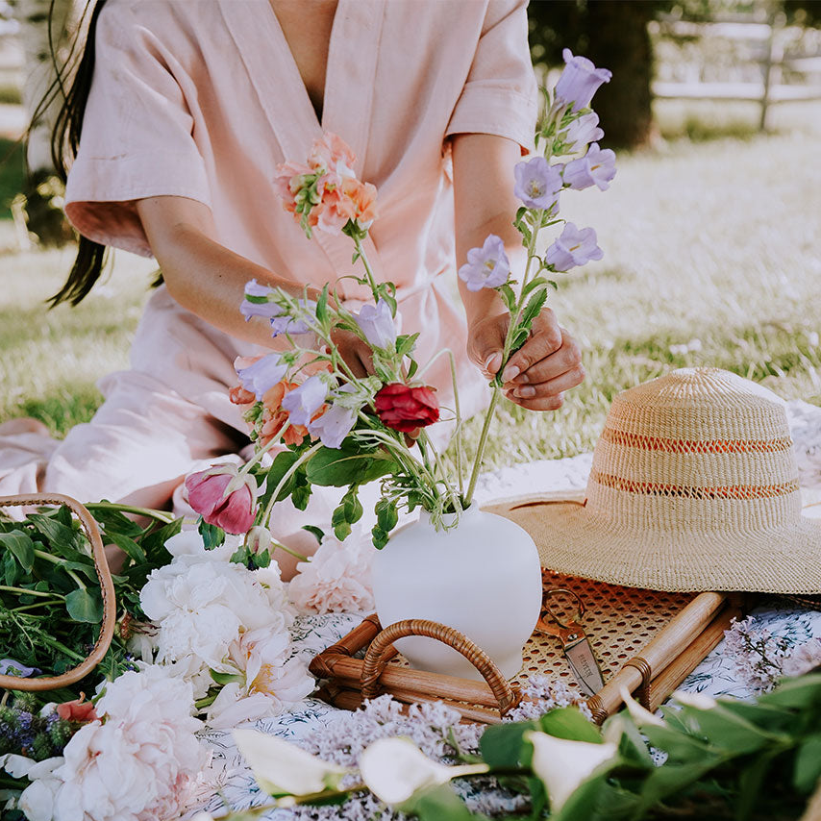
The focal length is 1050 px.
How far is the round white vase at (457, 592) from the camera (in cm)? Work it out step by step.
Opposite edges: (472, 505), (472, 679)
Real size ~ 19.1 cm
Apparent size = 679 - 505 = 174 px
Depth = focal length * real size / apparent size = 1050 * 19.1 / 174 = 115.3 cm
